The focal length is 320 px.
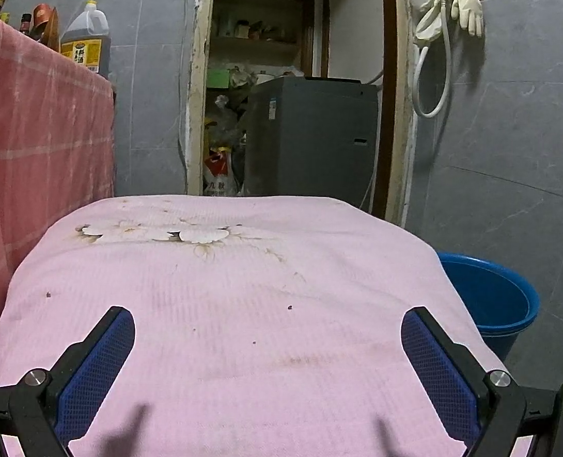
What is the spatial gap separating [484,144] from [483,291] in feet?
1.790

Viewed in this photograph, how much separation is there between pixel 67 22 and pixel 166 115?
43.7 centimetres

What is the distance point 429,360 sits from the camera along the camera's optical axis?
0.089 m

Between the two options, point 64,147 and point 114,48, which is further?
point 114,48

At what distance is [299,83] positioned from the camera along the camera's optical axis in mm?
1227

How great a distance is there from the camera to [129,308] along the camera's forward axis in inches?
7.58

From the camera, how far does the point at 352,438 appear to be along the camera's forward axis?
0.117 metres

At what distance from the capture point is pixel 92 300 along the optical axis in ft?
0.630

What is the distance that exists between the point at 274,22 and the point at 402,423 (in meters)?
2.407

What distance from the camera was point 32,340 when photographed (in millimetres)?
146

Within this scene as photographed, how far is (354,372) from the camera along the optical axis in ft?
0.519

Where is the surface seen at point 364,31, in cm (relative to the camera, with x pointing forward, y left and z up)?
(144.4, -46.7, 106.7)

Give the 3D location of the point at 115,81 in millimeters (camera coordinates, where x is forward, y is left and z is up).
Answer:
(711, 451, 403)

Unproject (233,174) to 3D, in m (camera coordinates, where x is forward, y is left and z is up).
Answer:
(1.886, 0.288, 0.327)

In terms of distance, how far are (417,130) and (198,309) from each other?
1.078 meters

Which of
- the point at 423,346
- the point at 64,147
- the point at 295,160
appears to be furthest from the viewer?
the point at 295,160

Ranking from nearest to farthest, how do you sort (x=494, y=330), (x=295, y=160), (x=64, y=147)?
(x=494, y=330) → (x=64, y=147) → (x=295, y=160)

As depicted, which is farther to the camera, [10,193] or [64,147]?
[64,147]

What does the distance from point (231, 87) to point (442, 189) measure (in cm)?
142.4

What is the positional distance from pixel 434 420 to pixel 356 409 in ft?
0.139

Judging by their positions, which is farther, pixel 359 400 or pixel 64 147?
pixel 64 147

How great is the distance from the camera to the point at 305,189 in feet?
4.522

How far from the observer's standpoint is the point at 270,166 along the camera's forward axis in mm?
1388
